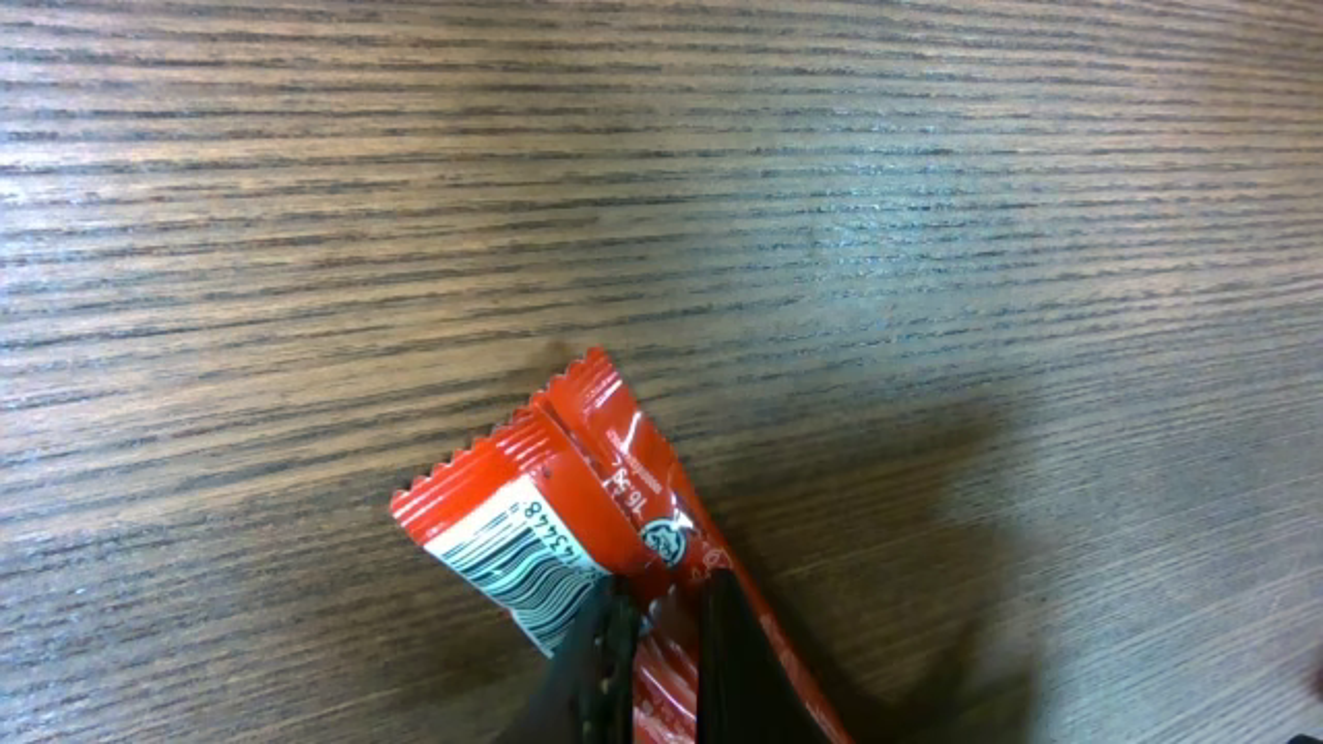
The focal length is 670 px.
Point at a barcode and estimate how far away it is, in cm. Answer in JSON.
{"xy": [511, 548], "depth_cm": 8.8}
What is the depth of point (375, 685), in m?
0.090
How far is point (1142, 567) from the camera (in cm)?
16.4
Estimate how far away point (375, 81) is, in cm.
7.4
